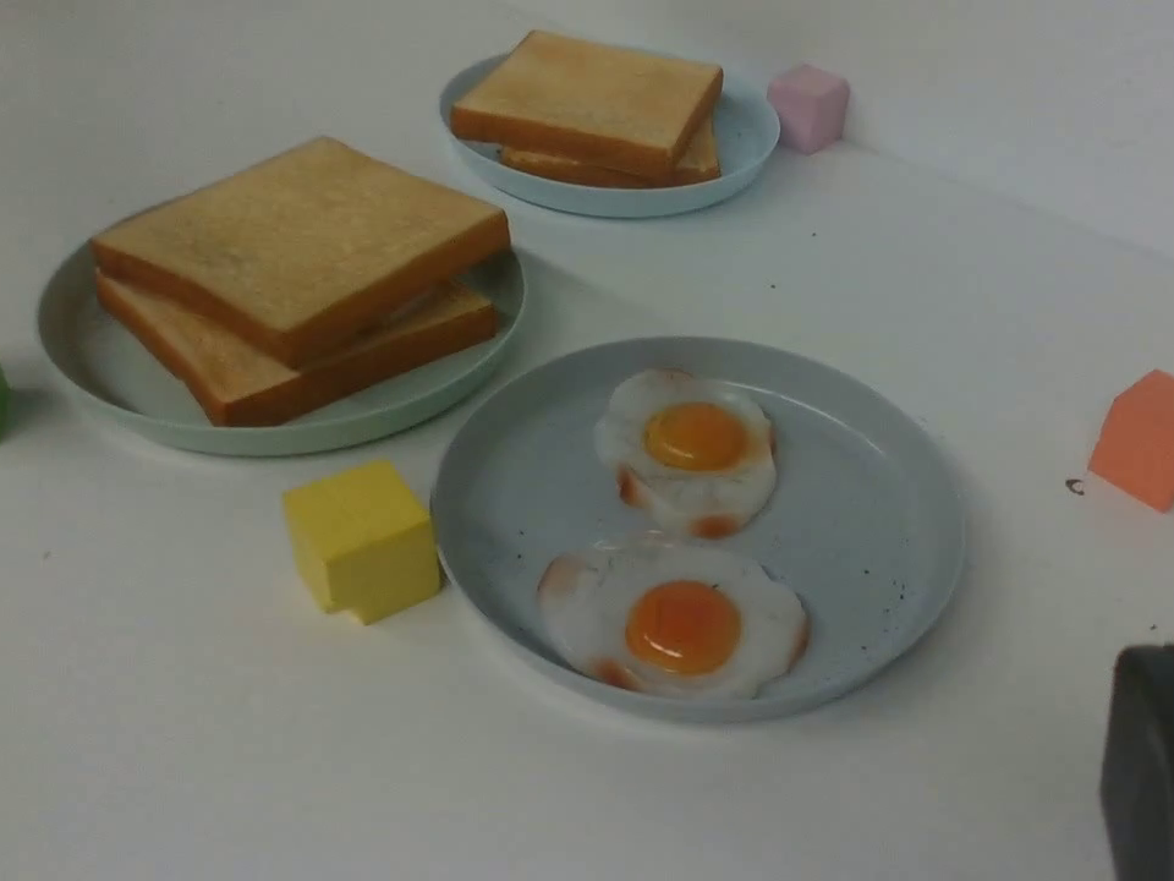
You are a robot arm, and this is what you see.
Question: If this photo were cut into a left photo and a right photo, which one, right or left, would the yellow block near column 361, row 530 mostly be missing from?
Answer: right

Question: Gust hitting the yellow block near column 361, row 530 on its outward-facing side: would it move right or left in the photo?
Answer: right

